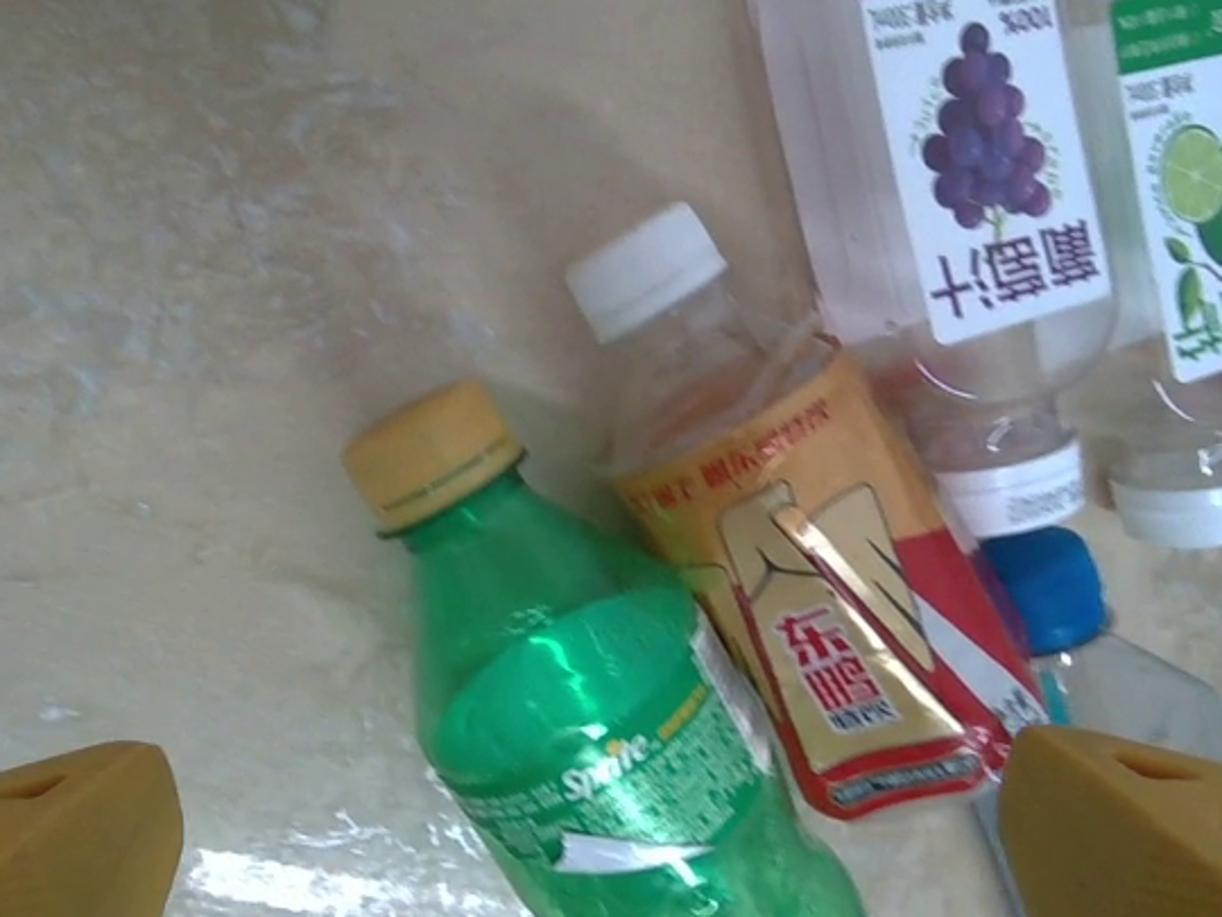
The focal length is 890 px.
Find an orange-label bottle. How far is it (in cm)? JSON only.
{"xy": [809, 592], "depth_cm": 16.7}
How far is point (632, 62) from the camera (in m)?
0.210
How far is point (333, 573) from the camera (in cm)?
19.3
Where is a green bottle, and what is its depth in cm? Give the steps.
Position in the image: (605, 750)
Opposite edges: (464, 811), (717, 648)
Apparent size = sqrt((717 - 464)^2 + (811 - 648)^2) = 301 px
Actual size: about 5.5 cm
Depth = focal length * actual size / apparent size = 890 * 5.5 / 301 = 16.3 cm
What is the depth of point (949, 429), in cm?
20.7
